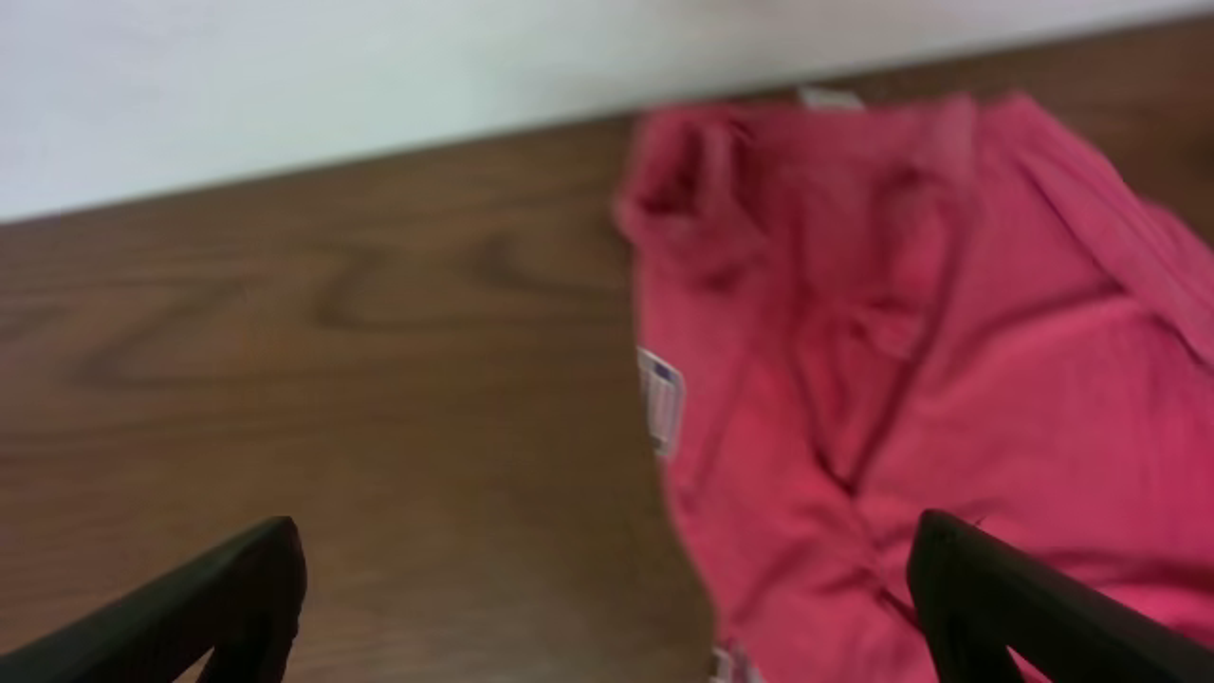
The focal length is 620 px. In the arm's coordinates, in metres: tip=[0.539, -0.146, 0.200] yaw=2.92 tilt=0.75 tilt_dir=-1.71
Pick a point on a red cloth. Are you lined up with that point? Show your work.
Red cloth: at (924, 304)
Spot straight below the gripper: (637, 550)
Error right in the picture ≈ 0.141 m
Error up in the picture ≈ 0.114 m
Picture right, in the arm's axes = (cos(yaw), sin(yaw)) = (cos(2.92), sin(2.92)) = (-0.976, 0.220)
Picture up, in the arm's axes = (-sin(yaw), cos(yaw)) = (-0.220, -0.976)
Move = error right × picture right + error up × picture up = 0.141 × (-0.976, 0.220) + 0.114 × (-0.220, -0.976) = (-0.163, -0.080) m
New position = tip + move = (0.539, -0.146) + (-0.163, -0.080) = (0.376, -0.226) m
Length of the move = √((-0.163)² + (-0.080)²) = 0.182 m
Lined up (within 0.02 m)? 0.182 ≥ 0.02, so no
